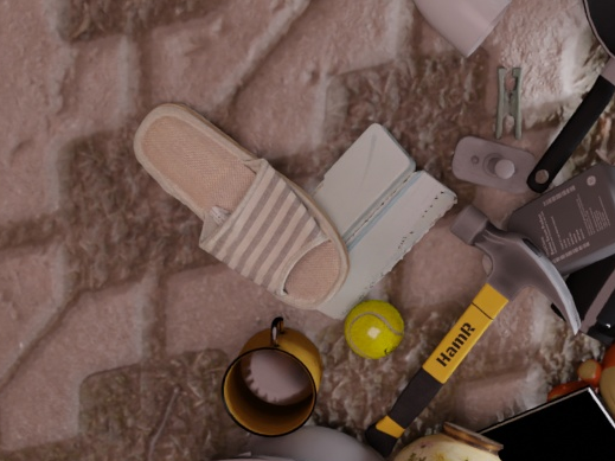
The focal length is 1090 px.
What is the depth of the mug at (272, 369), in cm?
119.2
